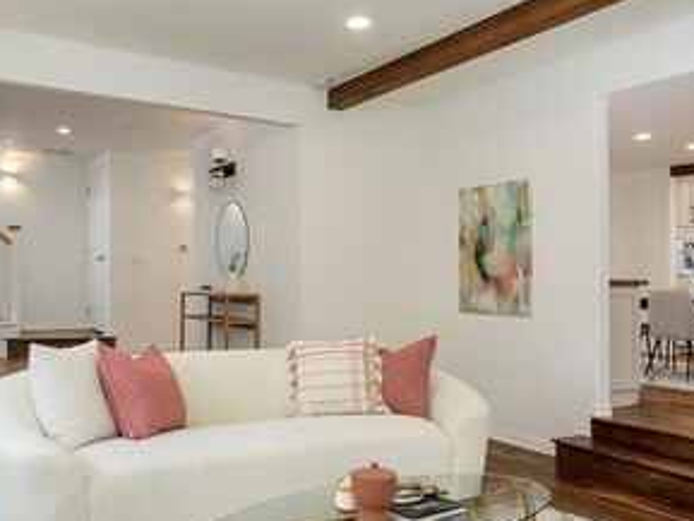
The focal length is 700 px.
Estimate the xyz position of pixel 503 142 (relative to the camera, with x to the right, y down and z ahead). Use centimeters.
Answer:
(115, -87, 531)

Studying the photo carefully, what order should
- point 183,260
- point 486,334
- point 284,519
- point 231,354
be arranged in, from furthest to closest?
point 183,260 > point 486,334 > point 231,354 > point 284,519

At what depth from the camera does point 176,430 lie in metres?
3.07

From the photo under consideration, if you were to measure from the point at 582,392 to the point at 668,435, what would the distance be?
63 cm

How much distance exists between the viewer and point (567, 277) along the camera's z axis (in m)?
4.75

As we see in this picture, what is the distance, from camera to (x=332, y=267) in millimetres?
5679

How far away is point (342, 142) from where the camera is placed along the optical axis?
577 centimetres

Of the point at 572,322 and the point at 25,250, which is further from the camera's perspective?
the point at 25,250

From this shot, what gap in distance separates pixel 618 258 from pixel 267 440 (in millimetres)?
7409

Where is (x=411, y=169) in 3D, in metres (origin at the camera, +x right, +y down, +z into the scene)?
(0.55, -0.78, 6.09)

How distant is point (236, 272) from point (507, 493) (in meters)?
4.33

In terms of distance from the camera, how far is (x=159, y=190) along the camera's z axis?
29.8 ft

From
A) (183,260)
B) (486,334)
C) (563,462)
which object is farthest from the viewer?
(183,260)

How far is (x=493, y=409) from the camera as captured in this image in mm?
5378

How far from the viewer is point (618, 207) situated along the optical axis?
9.27 meters

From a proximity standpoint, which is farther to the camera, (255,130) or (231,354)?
(255,130)

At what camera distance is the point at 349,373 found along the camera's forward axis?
3.56 meters

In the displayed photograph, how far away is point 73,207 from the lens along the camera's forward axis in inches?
382

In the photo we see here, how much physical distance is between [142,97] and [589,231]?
10.4 feet

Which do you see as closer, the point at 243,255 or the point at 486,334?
the point at 486,334

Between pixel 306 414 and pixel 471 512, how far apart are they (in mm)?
1358

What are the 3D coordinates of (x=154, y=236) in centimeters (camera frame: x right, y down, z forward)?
(-250, -30, 903)

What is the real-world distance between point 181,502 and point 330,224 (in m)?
3.29
